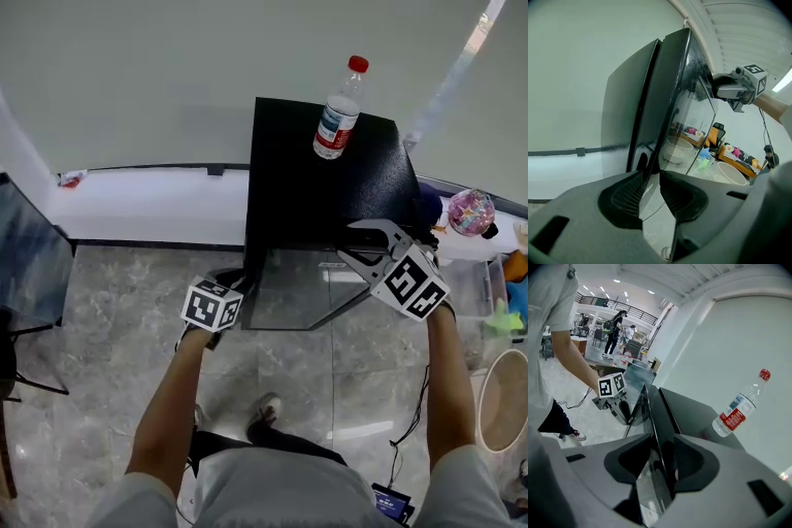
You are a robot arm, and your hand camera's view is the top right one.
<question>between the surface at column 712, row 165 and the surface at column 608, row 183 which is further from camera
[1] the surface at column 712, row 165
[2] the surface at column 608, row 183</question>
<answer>[1] the surface at column 712, row 165</answer>
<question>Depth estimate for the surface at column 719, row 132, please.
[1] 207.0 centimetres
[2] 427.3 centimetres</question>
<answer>[1] 207.0 centimetres</answer>
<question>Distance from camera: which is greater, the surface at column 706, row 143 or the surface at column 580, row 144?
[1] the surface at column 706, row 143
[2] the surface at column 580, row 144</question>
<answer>[1] the surface at column 706, row 143</answer>
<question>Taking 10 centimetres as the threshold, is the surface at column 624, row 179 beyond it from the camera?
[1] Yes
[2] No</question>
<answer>[2] No</answer>
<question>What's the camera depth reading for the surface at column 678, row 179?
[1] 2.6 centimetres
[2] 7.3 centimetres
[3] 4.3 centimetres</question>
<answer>[2] 7.3 centimetres</answer>
